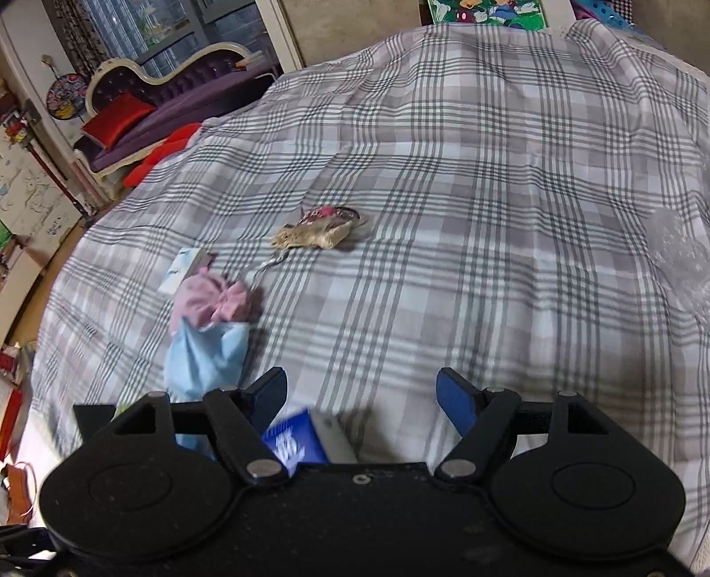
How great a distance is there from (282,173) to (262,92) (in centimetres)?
87.9

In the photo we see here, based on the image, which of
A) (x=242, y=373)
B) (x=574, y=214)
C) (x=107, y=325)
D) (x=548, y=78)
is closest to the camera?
(x=242, y=373)

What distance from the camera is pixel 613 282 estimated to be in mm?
255

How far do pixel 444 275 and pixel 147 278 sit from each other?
1.348 feet

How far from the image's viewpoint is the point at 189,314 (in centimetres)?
29.8

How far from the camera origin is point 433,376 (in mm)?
243

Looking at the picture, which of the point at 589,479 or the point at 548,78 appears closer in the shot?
the point at 589,479

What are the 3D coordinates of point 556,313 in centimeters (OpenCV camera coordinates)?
(16.4, 1.8, 24.8)

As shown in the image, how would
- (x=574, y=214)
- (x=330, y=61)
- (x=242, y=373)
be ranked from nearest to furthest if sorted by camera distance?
(x=242, y=373), (x=574, y=214), (x=330, y=61)

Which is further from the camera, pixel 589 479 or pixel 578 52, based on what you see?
pixel 578 52

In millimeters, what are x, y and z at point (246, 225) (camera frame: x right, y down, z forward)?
(-158, -90, 423)

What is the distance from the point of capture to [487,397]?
0.090 metres

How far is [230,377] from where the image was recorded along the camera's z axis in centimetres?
27.0

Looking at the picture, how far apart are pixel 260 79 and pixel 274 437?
1292 mm

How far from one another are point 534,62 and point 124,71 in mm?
2414

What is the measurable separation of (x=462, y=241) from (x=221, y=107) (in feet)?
4.167

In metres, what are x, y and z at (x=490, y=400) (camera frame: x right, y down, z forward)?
(0.037, 0.031, 0.088)

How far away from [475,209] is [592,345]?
18.6 centimetres

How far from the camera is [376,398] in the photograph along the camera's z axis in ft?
0.807

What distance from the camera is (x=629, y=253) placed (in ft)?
0.882

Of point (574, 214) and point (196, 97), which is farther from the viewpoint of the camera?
point (196, 97)

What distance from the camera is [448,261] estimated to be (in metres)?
0.299

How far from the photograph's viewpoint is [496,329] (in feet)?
0.829
